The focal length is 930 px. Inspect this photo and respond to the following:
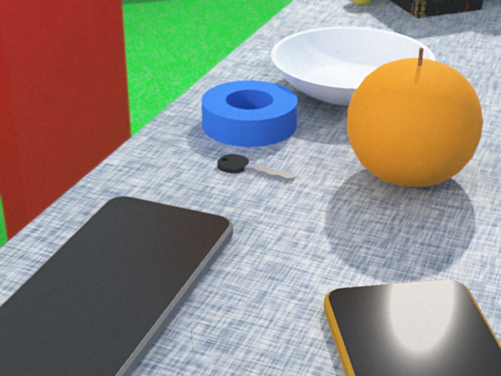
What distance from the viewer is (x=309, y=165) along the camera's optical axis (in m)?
0.578

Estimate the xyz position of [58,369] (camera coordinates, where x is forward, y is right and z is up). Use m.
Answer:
(0.401, -0.083, -0.078)

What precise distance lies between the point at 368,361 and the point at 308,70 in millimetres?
331

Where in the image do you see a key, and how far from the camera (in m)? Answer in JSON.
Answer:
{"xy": [243, 164], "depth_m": 0.572}

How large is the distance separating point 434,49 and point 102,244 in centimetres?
37.3

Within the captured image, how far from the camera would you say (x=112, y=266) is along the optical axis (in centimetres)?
46.8

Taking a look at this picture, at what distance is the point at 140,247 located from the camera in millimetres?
484

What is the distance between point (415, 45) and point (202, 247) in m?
0.285

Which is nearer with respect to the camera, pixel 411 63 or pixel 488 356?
pixel 488 356

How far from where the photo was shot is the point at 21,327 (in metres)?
0.426

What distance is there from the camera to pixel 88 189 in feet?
1.812

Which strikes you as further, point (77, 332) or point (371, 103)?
point (371, 103)

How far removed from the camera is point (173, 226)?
19.73 inches

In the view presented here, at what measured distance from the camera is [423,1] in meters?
0.804

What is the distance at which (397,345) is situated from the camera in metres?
0.416

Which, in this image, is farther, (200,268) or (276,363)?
(200,268)

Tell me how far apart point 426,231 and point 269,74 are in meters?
0.234

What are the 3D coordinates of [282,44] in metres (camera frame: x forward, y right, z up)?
(0.684, 0.023, 0.106)
